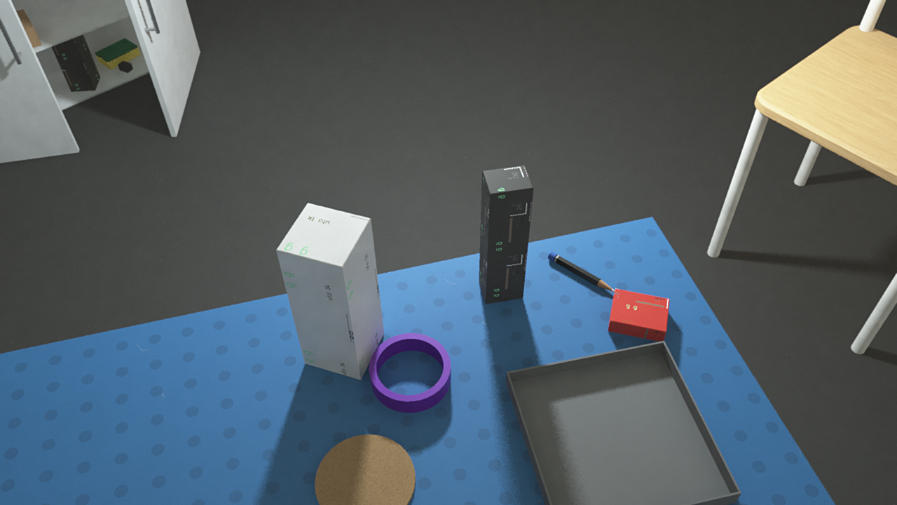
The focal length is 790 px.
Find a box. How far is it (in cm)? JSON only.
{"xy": [504, 233], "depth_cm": 88.6}
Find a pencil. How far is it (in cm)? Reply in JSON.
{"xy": [578, 271], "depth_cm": 99.7}
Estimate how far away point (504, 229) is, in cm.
88.1
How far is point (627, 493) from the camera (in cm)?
80.3
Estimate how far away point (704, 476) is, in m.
0.81
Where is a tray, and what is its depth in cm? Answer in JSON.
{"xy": [619, 432], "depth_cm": 85.0}
